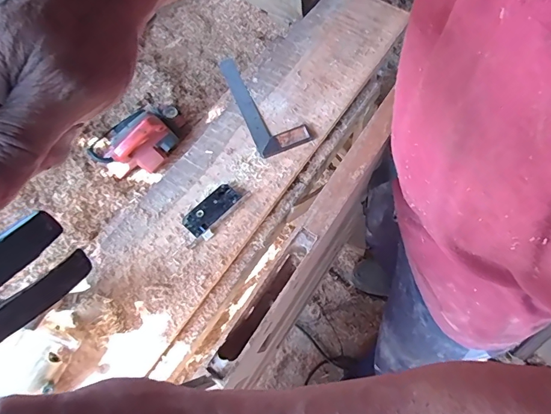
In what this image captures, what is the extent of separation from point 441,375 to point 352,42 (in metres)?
0.944

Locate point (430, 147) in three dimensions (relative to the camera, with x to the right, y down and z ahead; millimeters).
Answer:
(131, -50, 328)

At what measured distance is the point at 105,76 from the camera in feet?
0.560

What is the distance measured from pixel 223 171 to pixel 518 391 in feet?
2.436

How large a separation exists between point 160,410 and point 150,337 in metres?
0.591

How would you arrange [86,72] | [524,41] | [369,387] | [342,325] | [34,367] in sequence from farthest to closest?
[342,325] > [34,367] > [369,387] > [524,41] > [86,72]

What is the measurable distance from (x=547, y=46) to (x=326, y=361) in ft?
3.706

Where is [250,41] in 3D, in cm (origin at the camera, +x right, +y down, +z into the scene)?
(-9.2, -62.8, 152.4)

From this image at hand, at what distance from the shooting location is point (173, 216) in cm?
86.8

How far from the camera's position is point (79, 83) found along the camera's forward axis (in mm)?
160

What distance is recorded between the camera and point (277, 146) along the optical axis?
90.1 centimetres

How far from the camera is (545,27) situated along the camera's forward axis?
0.191 m

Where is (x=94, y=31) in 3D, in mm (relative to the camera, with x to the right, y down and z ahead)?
(-73, -72, 169)

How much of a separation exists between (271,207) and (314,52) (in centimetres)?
42.8

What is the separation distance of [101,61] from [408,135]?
279 millimetres

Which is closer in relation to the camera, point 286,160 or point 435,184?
point 435,184

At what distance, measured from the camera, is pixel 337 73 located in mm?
978

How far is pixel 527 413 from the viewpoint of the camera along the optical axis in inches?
8.25

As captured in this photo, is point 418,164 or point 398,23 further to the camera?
point 398,23

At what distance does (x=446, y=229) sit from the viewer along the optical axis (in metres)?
0.344

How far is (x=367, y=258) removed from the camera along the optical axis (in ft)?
4.192

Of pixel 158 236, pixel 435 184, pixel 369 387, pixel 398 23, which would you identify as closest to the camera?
pixel 369 387

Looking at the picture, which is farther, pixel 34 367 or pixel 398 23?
pixel 398 23
